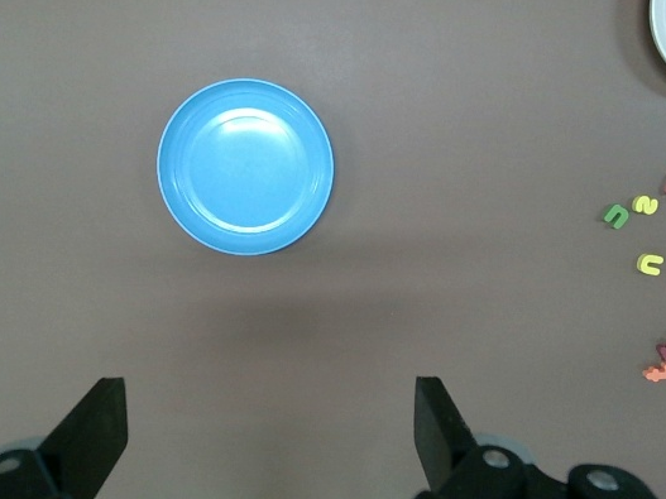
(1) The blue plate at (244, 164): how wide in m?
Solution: ~0.20 m
